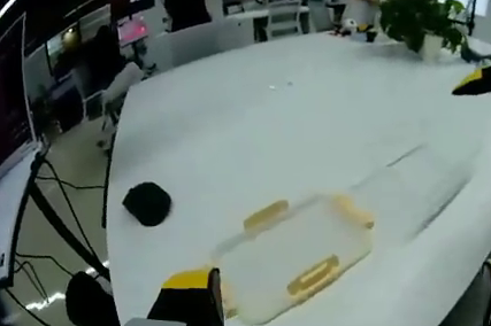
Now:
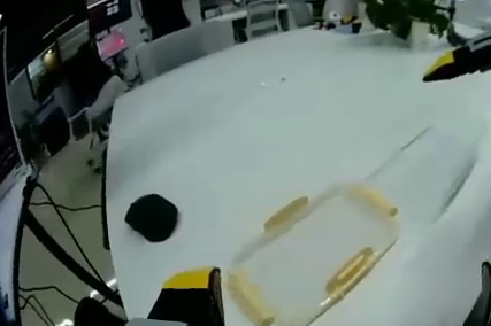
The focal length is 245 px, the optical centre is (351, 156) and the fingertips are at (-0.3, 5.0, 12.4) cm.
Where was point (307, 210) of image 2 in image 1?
[287, 214]
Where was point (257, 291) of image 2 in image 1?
[226, 283]
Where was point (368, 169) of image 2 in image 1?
[351, 181]
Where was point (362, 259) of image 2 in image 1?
[326, 267]
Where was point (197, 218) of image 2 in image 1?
[188, 208]
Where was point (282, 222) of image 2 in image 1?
[260, 222]
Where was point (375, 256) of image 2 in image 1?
[342, 266]
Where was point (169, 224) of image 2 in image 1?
[162, 211]
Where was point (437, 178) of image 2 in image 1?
[420, 196]
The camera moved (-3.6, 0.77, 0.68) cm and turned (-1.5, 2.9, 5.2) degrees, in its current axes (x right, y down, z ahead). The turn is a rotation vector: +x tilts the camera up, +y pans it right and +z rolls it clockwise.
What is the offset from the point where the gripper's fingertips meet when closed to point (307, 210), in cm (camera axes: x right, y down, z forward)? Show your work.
In image 1: (287, 214)
Lens distortion: small
Without the rotation = (287, 214) rotated by (1.5, -2.9, -5.2) degrees = (279, 214)
Shift in x = 279 - 307 = -28 px
Pixels from centre = 279 - 351 = -72 px
Depth = (focal length * move right - pixels from centre * move ahead) / shift = (245 * (-3.6) - (-72) * 0.68) / (-28) = (-882 - (-48.96)) / (-28) = -833.04 / (-28) = 29.8 cm
Right of the camera: about -5.5 cm
Down from the camera: about 6.8 cm
Offset = (right, down, depth) - fingertips = (-5.5, 6.8, 29.8) - (-0.3, 5.0, 12.4) = (-5.2, 1.8, 17.4) cm
If I closed now, would that point be between the fingertips? no
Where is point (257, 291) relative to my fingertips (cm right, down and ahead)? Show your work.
In image 1: (226, 283)
Lens distortion: too large to triangulate
Depth by eye: about 20.8 cm
Right of the camera: about -9.6 cm
Down from the camera: about 13.8 cm
Offset = (right, down, depth) - fingertips = (-9.6, 13.8, 20.8) - (-0.3, 5.0, 12.4) = (-9.3, 8.8, 8.4) cm
If I closed now, would that point be between the fingertips? no
